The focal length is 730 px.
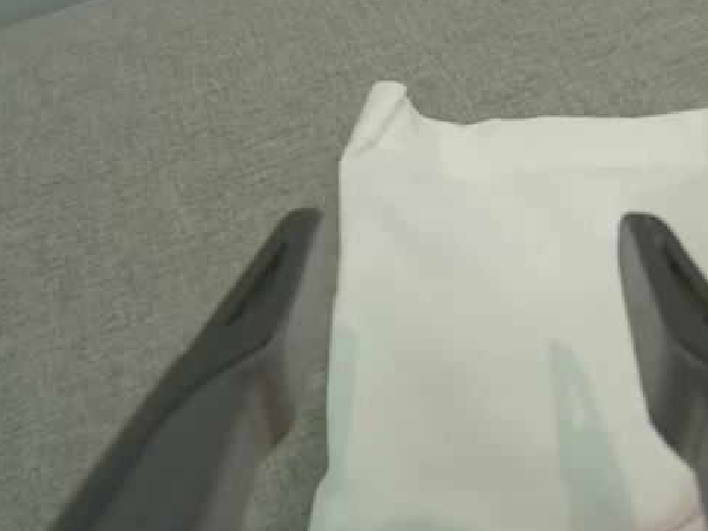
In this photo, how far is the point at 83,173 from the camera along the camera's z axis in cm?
20.0

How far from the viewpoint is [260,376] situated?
8.1 centimetres

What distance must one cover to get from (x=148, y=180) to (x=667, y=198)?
0.13 m

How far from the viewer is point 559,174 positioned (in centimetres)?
17.4

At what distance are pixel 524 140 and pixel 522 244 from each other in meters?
0.03

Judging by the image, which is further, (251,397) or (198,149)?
(198,149)

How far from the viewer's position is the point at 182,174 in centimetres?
19.5

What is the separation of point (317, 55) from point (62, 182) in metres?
0.08

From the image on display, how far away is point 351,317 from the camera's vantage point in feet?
0.53

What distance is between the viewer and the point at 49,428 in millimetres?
171

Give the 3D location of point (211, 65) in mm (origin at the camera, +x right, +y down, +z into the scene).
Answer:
(-42, -59, 214)

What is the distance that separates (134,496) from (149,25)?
0.20 m

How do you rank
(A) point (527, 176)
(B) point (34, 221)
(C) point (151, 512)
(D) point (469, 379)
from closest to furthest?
(C) point (151, 512) → (D) point (469, 379) → (A) point (527, 176) → (B) point (34, 221)

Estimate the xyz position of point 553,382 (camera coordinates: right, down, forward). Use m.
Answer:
(0.043, 0.025, 0.153)

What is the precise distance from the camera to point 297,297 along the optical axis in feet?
0.30

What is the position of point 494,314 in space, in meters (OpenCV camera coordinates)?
(0.032, 0.011, 0.160)

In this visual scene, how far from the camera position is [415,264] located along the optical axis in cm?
16.3

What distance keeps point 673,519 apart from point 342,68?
0.14 metres

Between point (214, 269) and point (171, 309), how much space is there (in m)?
0.01

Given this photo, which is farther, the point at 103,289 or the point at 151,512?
the point at 103,289

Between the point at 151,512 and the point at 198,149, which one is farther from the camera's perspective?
the point at 198,149

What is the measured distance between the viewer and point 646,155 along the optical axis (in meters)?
0.17

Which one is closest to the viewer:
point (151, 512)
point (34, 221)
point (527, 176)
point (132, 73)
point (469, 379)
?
point (151, 512)
